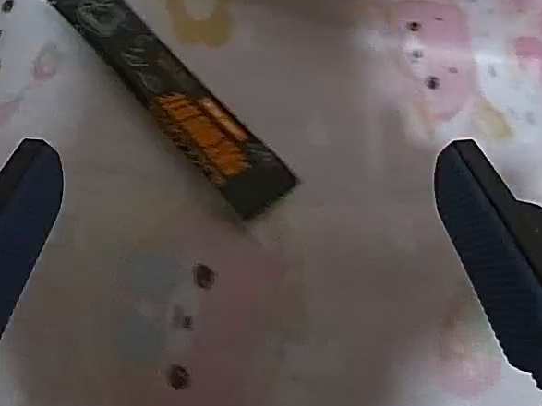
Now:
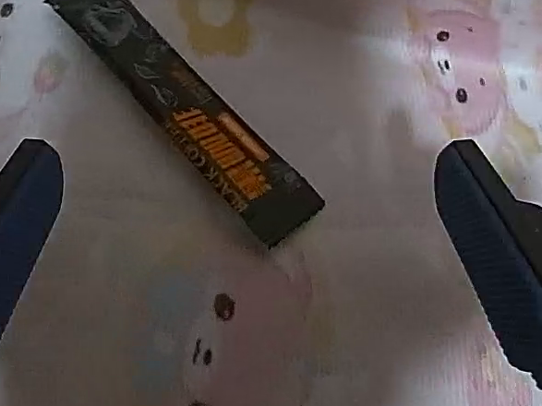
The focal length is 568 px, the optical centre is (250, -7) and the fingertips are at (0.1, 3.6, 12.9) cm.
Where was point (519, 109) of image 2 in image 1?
[489, 95]
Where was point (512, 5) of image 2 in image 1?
out of view
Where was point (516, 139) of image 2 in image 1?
[486, 124]
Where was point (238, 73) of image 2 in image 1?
[218, 61]
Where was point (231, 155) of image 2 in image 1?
[211, 135]
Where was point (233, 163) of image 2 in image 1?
[212, 143]
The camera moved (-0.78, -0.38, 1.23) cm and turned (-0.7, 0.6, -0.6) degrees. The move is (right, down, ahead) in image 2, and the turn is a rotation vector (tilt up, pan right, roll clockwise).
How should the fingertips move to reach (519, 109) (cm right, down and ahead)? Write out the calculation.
In image 1: (489, 95)
Lens distortion: too large to triangulate
Depth by eye: about 15.8 cm
Right of the camera: about 8.3 cm
Down from the camera: about 3.5 cm
From the fingertips = (right, down, depth) - fingertips = (8.3, 3.5, 15.8) - (0.1, 3.6, 12.9) = (8.2, -0.1, 2.9) cm
If I closed now, would that point be between the fingertips? no
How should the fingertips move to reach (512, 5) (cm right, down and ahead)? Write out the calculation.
In image 1: out of view, so can't triangulate
Depth by eye: about 14.2 cm
Right of the camera: about 7.1 cm
Down from the camera: about 0.3 cm
From the fingertips = (right, down, depth) - fingertips = (7.1, 0.3, 14.2) - (0.1, 3.6, 12.9) = (7.0, -3.3, 1.3) cm
If I closed now, would that point be between the fingertips? no
